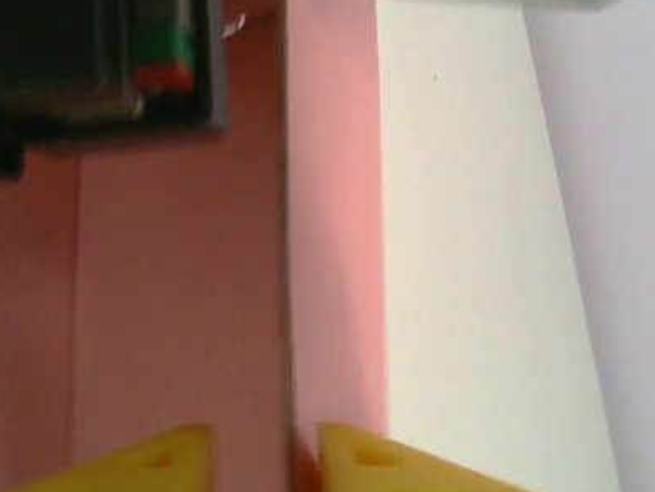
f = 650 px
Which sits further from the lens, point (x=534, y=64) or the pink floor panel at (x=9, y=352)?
point (x=534, y=64)
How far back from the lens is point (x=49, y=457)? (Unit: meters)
0.157 metres
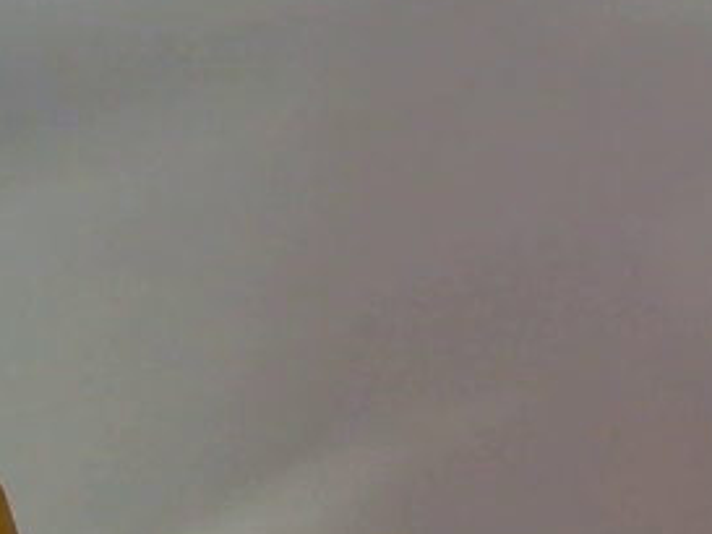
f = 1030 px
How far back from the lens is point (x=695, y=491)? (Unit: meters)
0.315 metres
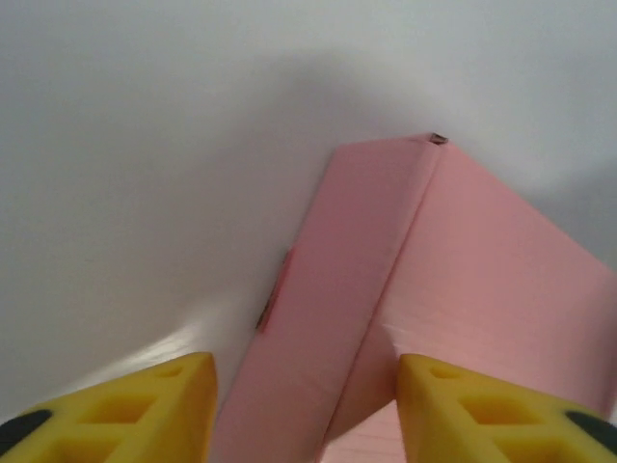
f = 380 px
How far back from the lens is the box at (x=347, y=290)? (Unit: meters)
0.097 metres
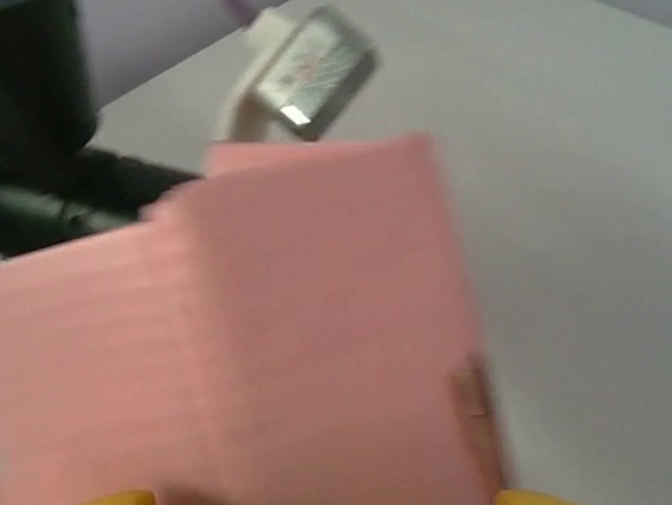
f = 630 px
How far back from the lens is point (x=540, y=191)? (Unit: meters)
0.456 metres
